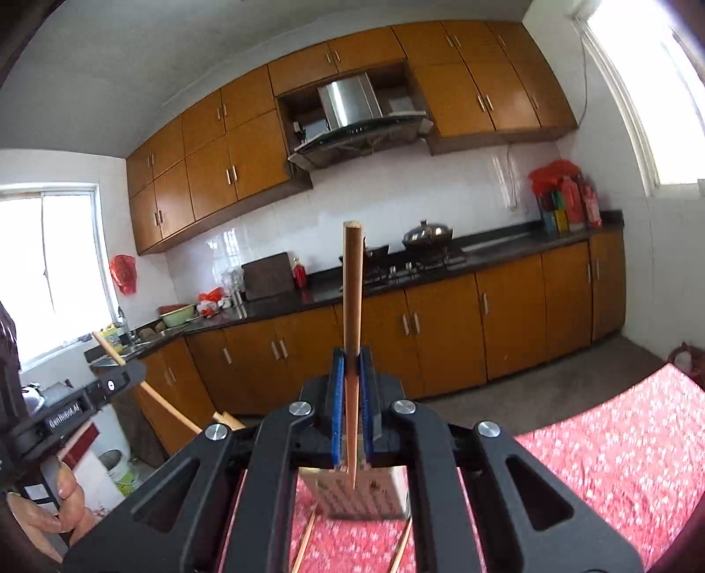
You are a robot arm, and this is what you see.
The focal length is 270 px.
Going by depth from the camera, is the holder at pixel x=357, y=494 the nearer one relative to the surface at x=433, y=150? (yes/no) yes
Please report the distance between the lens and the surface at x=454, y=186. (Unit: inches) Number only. 66.7
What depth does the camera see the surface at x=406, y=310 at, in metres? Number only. 1.343
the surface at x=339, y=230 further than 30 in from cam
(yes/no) yes
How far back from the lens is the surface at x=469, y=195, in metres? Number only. 1.686
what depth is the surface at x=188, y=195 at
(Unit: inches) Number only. 63.8
